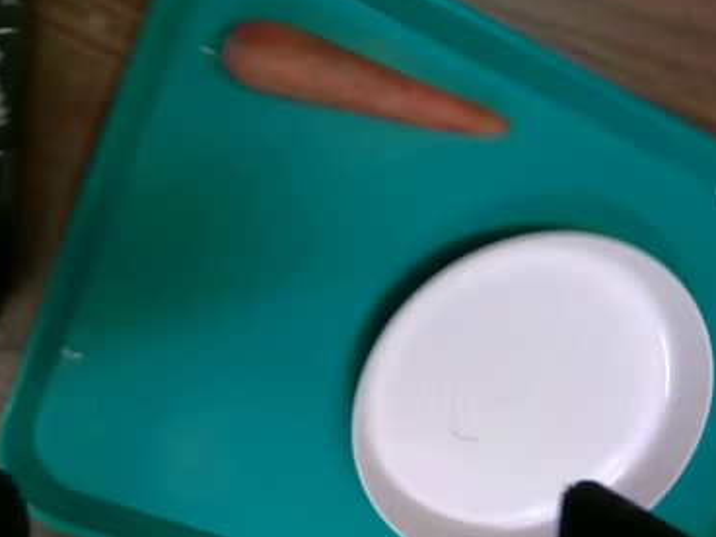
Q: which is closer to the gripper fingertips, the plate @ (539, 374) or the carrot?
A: The carrot.
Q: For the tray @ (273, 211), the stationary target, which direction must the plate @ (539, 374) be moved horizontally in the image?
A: Left.
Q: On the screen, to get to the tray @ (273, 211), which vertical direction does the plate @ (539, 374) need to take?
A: Up.
